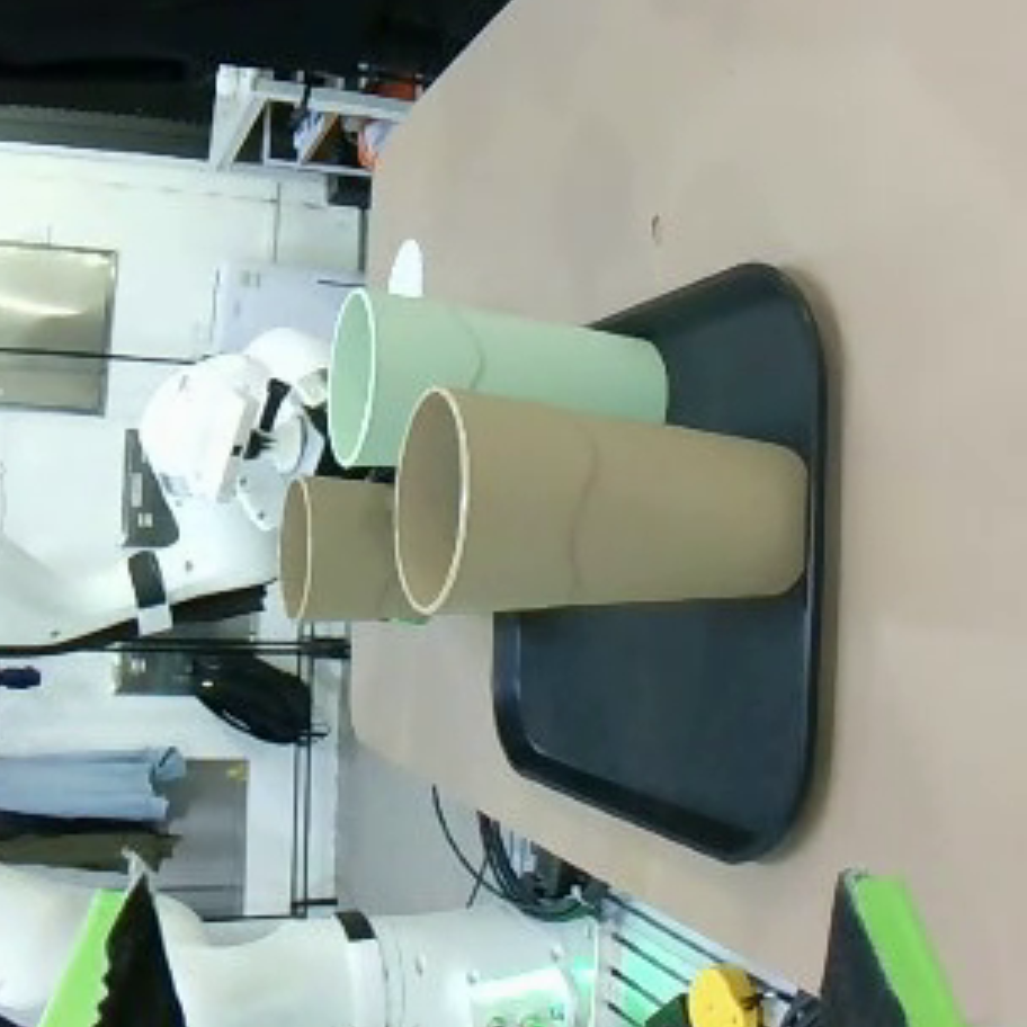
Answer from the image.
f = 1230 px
Suppose the picture is drawn on a screen starting at its bottom row. Which shows up first, the mint cup near <403, 349> or the tan cup near <538, 505>?
The tan cup.
Sorting by position in the frame with the lowest in the image listed first, which of the mint cup near <403, 349> or the tan cup near <538, 505> comes first?
The tan cup.
